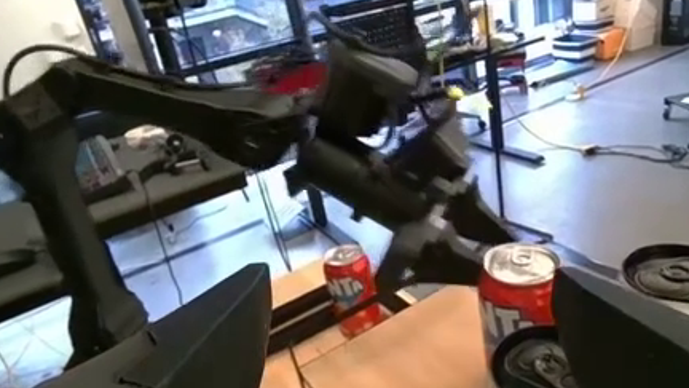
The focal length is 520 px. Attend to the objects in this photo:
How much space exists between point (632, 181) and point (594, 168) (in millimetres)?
270

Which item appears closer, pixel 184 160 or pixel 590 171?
pixel 184 160

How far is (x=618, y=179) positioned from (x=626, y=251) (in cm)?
76.0

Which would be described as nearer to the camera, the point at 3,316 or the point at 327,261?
the point at 327,261

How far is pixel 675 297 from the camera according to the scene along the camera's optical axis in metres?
0.248

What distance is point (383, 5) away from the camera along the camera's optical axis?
2413mm

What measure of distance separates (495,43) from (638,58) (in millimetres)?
3000

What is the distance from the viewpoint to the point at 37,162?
0.520 m

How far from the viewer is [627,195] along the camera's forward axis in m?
2.636

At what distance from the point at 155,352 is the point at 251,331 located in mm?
23

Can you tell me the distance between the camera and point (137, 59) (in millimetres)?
1061

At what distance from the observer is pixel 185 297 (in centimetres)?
260.8

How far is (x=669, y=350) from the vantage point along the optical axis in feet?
0.224

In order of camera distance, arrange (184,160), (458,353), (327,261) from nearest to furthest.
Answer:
(458,353), (327,261), (184,160)

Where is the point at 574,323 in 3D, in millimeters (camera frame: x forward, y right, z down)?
(94, 43, 24)

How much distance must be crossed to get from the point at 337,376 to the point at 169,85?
305 millimetres

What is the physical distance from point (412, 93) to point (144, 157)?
0.921 meters

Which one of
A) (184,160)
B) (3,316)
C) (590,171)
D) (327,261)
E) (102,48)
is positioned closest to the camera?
(327,261)

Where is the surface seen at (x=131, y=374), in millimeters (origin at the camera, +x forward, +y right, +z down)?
(63, -25, 22)

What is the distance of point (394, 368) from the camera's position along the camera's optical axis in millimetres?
463

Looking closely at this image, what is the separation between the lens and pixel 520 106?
14.121ft

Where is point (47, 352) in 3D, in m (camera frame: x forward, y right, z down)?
(2.373, -1.325, 0.706)
